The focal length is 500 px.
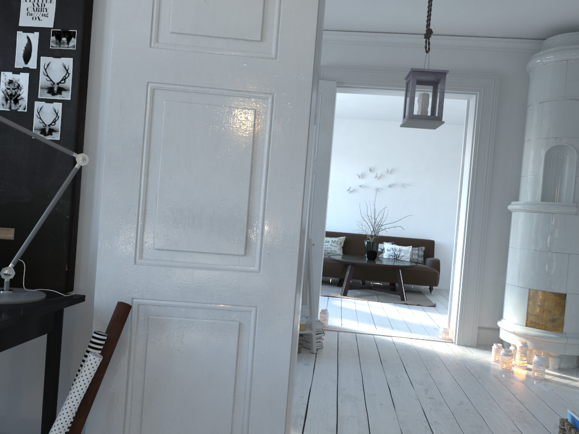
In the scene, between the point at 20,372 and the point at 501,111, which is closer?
the point at 20,372

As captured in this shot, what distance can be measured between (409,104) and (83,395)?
2.41 metres

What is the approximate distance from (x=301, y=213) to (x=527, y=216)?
123 inches

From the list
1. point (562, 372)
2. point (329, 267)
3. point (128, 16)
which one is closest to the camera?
point (128, 16)

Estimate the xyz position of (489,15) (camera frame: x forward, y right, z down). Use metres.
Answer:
(4.05, 1.62, -1.70)

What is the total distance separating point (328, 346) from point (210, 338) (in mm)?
2669

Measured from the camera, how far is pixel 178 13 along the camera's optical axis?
1649mm

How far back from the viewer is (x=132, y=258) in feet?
5.47

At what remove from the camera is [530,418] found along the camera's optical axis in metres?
2.95

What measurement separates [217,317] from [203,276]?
0.48ft

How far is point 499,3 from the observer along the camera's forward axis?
3824 mm

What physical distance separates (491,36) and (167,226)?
13.0 ft

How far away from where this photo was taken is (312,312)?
4014mm

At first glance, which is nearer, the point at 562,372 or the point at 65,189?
the point at 65,189

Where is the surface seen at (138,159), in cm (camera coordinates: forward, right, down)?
(166, -50, -22)

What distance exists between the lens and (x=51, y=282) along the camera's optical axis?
180 centimetres

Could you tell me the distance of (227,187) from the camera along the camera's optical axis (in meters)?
1.68

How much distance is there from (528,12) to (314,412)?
3419 millimetres

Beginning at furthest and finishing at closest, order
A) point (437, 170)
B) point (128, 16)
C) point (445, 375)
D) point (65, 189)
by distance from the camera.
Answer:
point (437, 170)
point (445, 375)
point (65, 189)
point (128, 16)

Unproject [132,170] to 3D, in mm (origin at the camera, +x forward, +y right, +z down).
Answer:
(1656, -520, -185)

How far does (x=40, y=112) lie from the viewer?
180cm

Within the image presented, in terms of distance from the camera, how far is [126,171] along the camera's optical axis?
166 centimetres

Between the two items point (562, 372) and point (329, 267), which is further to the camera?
point (329, 267)
